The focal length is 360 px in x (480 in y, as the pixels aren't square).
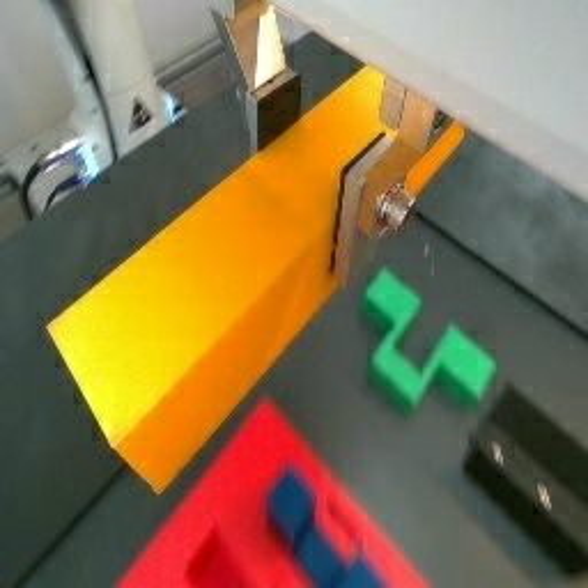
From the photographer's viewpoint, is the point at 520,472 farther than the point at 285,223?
Yes

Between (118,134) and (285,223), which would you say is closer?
(285,223)

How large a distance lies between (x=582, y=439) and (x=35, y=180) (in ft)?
2.608

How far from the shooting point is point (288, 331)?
5.84 inches

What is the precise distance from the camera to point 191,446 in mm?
128

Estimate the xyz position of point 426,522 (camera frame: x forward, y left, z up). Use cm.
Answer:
(37.0, -14.4, -17.6)

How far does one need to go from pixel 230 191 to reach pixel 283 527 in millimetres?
207

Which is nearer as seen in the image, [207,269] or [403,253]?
[207,269]

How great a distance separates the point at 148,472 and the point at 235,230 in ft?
0.220

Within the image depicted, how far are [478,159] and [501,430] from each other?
0.305 meters

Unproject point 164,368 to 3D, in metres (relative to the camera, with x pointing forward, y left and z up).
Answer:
(0.106, 0.036, -0.016)

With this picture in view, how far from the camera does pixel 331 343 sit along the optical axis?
47.0cm

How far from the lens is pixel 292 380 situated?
446 mm

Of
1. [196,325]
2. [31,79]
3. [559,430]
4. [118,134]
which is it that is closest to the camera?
[196,325]

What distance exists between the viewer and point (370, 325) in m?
0.483

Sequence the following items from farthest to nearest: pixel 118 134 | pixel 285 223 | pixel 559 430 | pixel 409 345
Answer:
pixel 118 134 > pixel 409 345 > pixel 559 430 > pixel 285 223

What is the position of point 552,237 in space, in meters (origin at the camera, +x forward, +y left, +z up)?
(0.494, -0.368, 0.061)

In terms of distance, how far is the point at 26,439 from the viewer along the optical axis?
341mm

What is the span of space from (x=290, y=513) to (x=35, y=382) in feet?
0.865

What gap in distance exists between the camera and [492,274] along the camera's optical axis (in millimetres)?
526

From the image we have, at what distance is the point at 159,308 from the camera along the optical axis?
11.5 centimetres

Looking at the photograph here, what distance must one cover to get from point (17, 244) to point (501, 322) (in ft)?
1.865

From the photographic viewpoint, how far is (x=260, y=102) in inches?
5.52
